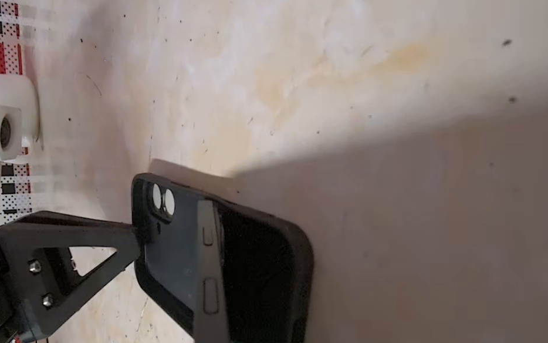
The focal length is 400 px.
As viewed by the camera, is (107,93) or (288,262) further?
(107,93)

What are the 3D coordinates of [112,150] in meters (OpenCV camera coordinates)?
(-0.130, -0.016, 0.305)

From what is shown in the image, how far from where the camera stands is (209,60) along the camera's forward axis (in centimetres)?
19.4

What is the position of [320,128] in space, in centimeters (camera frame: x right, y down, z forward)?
(1.5, -1.3, 14.3)

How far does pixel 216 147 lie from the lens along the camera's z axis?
0.191m

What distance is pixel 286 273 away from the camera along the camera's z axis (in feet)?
0.479

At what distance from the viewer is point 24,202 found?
0.652 metres

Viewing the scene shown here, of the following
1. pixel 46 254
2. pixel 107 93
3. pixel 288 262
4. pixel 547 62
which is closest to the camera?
pixel 547 62

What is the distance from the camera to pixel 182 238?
208mm

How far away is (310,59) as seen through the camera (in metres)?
0.147

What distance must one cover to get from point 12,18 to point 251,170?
0.710 meters

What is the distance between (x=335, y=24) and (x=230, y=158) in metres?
0.070

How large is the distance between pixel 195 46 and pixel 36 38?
0.428 meters

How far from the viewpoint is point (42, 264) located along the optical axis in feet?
0.714

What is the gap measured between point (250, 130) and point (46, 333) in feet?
0.559

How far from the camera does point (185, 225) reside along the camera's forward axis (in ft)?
0.671

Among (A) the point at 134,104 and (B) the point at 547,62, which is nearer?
(B) the point at 547,62

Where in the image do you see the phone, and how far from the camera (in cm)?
(176, 252), 21.4 cm

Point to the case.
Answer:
[264,290]
